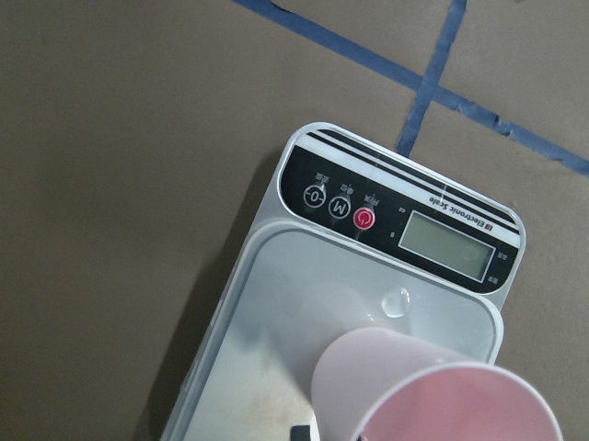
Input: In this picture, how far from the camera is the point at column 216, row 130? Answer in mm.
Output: roughly 235 mm
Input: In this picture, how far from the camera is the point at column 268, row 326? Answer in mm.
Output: roughly 211 mm
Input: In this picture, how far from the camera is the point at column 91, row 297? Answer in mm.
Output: roughly 227 mm
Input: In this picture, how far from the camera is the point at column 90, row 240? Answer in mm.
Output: roughly 226 mm
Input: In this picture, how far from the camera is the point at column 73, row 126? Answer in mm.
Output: roughly 223 mm
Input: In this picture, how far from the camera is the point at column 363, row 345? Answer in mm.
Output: roughly 192 mm
